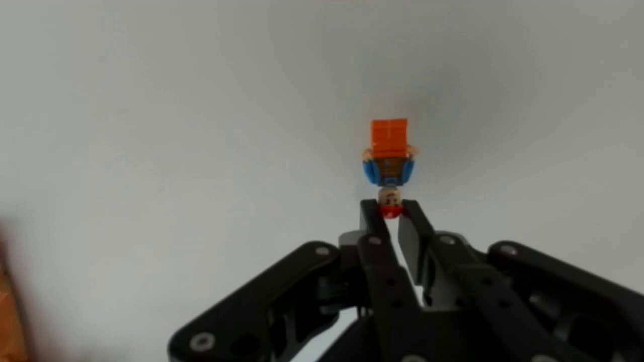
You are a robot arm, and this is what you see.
Input: Guess how far the toy minifigure seen at [390, 168] is from the lens. No need to be exact. Use a full sentence.
Output: The toy minifigure seen at [390, 168] has a depth from the camera of 163 millimeters.
Input: Please tell me the depth of the point at [302, 89] as seen from the camera. No need to be exact. Use a full sentence.
Output: The distance from the camera to the point at [302, 89] comes out to 180 millimeters.
Input: Is the camera more than 100 millimeters away from the point at [33, 34]?
Output: yes
Input: How distant is the toy minifigure seen at [390, 168] from the point at [145, 88]? No need to be exact. Use a full sentence.
Output: The segment joining the point at [145, 88] and the toy minifigure seen at [390, 168] has a length of 125 millimeters.
Input: I'd like the distance from the camera to the point at [277, 197]. No need to be exact. Use a full sentence.
Output: Along the camera's viewing axis, the point at [277, 197] is 191 millimeters out.
Input: In this picture, how far from the camera is the point at [144, 281]? No need to be exact. Use a full sentence.
Output: The depth of the point at [144, 281] is 203 millimeters.
